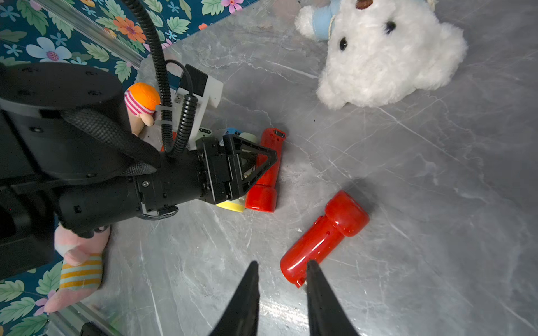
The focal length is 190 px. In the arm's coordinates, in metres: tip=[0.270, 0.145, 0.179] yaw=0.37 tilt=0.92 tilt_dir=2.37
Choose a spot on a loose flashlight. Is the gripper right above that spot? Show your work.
Loose flashlight: pixel (320, 241)
Where the gripper would land: (343, 250)
Offset right in the image ≈ -0.018 m
Offset up in the image ≈ 0.010 m
Image right, in the arm's axes = (cos(yaw), sin(yaw)) = (cos(0.37), sin(0.37)) = (0.932, 0.362)
Image up, in the arm's axes = (-sin(yaw), cos(yaw)) = (-0.362, 0.932)
Move = offset right * image right + offset up * image up = -0.018 * (0.932, 0.362) + 0.010 * (-0.362, 0.932) = (-0.020, 0.003) m
New position = tip + move = (0.270, 0.145) + (-0.020, 0.003) = (0.250, 0.148) m
Length of the move = sqrt((-0.020)^2 + 0.003^2) = 0.02022 m
Lined up (within 0.02 m)? 0.02022 >= 0.02, so no
